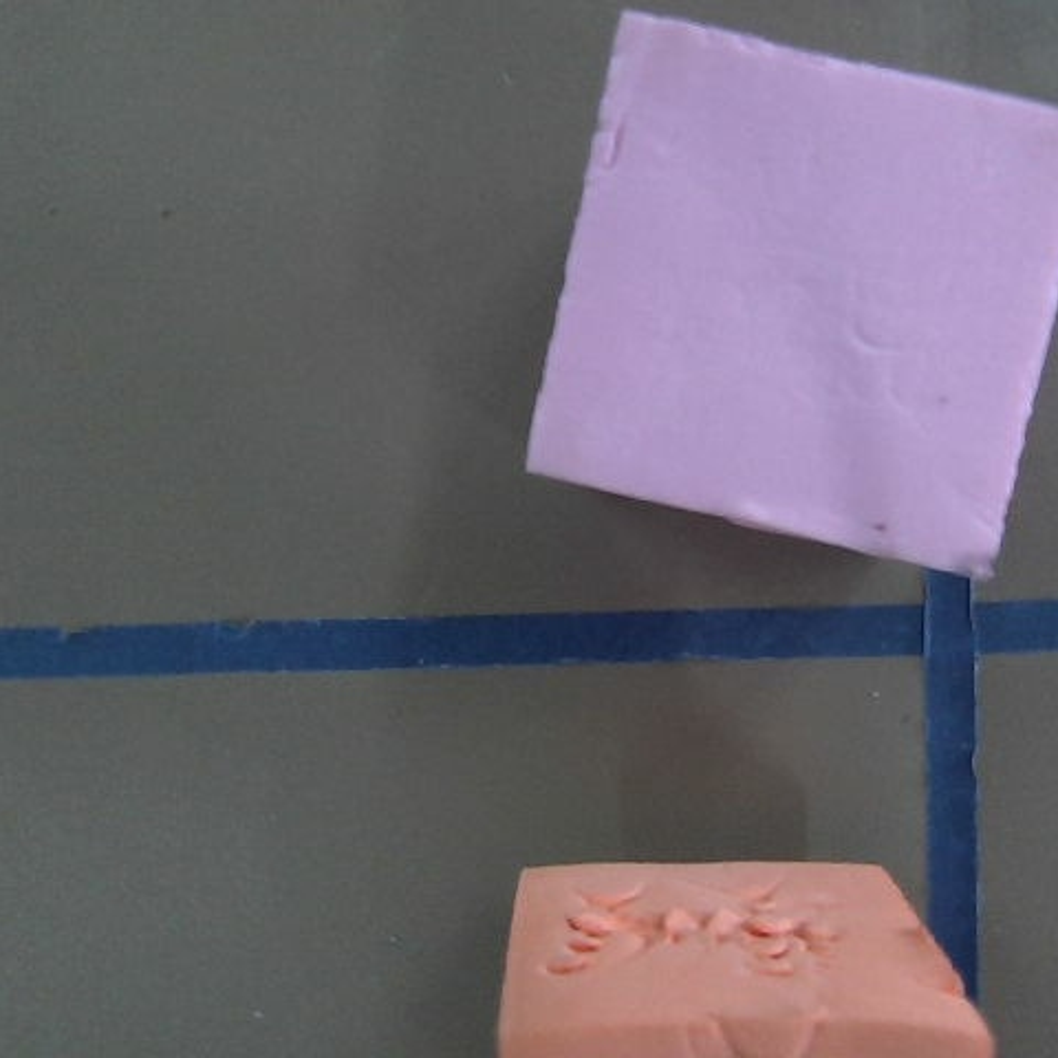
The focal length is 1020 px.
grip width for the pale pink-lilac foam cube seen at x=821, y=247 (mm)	61
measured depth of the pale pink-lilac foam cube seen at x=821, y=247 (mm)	129
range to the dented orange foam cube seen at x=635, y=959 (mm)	133
